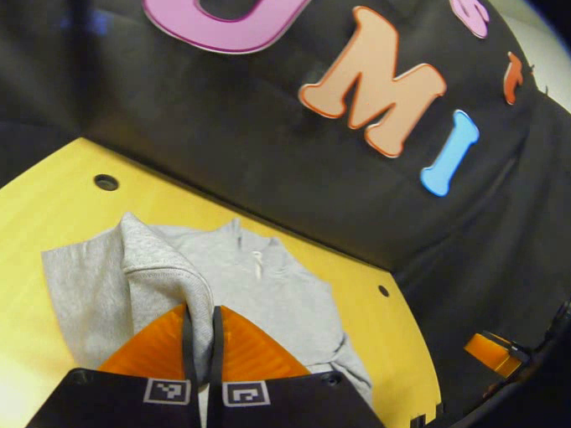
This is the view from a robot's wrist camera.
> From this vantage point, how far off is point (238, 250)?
50.8 centimeters
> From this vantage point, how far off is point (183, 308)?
12.4 centimeters
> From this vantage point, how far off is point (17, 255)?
20.5 centimeters
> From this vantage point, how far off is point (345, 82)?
47.8 centimeters
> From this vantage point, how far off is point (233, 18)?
35.6 centimeters
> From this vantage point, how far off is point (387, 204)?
69.2 centimeters
